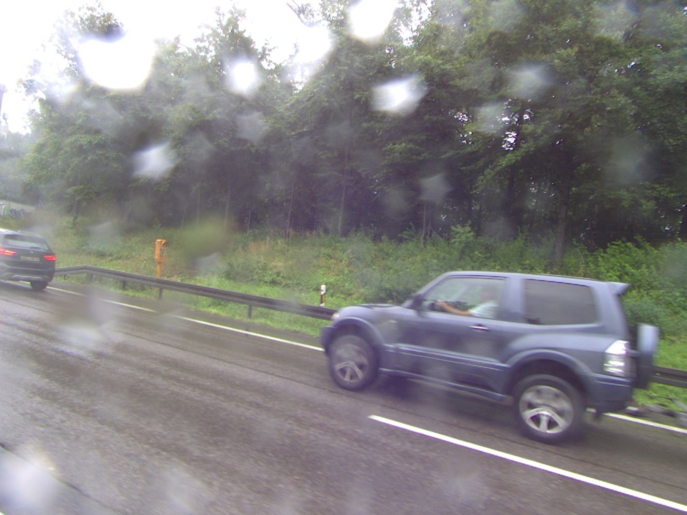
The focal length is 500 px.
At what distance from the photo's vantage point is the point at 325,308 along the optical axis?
1496cm

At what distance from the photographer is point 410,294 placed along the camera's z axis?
1497 cm

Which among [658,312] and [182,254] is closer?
[658,312]

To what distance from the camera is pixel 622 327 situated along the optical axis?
18.1ft

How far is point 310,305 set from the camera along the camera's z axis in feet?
50.5

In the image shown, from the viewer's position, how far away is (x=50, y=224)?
29876mm

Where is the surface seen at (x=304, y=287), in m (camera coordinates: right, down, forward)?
(-1.35, 0.99, 16.88)

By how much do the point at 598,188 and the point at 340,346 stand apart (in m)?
9.86

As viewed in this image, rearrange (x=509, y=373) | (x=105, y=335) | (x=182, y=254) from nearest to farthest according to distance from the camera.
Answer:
(x=509, y=373) < (x=105, y=335) < (x=182, y=254)

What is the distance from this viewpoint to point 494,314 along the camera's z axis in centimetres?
656

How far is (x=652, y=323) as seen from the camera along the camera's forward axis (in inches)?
207

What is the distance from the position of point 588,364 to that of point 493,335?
1.05 meters

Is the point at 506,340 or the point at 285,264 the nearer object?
the point at 506,340

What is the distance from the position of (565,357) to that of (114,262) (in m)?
20.2

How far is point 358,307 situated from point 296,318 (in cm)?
194

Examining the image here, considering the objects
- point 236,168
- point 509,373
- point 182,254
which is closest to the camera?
point 509,373

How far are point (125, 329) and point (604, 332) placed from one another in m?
7.94

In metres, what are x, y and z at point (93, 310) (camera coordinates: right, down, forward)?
(-5.75, 1.18, 11.27)

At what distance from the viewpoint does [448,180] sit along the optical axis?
1977 centimetres

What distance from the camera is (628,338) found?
5.30 metres

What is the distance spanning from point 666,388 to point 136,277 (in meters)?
15.9

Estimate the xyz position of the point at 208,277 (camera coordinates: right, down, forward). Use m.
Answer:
(-5.30, 0.77, 19.33)

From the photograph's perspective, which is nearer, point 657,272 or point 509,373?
point 509,373
